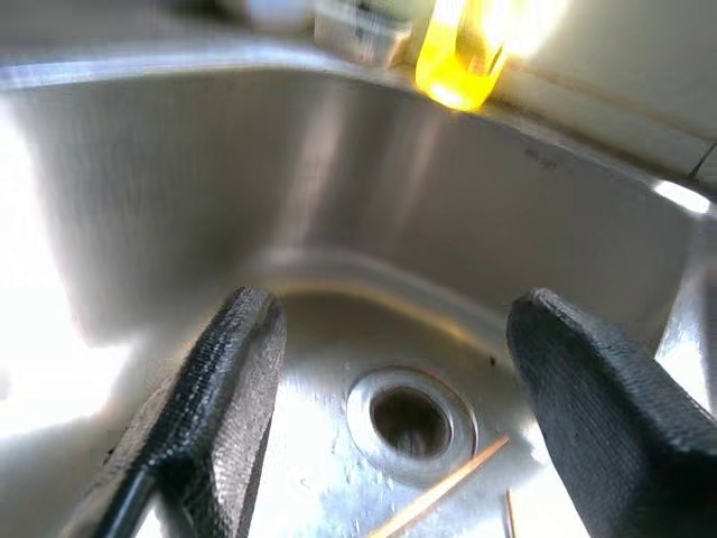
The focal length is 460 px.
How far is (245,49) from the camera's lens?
319 millimetres

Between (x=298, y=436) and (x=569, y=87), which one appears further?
(x=569, y=87)

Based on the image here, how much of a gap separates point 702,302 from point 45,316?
413mm

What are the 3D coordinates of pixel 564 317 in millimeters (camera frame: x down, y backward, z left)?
(10, -81, -37)

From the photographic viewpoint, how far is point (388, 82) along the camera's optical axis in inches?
14.46

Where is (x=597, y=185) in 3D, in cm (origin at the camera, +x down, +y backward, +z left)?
(-6.0, -35.4, -18.8)

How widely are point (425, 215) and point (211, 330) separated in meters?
0.358

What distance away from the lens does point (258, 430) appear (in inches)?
3.07

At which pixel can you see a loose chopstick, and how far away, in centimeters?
(437, 489), 32.2 centimeters

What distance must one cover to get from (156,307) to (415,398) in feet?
0.704

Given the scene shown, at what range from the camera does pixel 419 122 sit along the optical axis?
1.251ft

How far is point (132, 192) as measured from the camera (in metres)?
0.257

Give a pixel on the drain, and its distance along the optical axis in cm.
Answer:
[412,419], 36.5 cm

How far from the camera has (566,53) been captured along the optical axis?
1.242ft

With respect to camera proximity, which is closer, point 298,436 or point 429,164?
point 298,436

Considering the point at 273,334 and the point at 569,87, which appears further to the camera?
the point at 569,87

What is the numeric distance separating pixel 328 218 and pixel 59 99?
0.795ft

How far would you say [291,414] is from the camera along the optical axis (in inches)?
13.22

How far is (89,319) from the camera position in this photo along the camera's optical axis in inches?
10.61
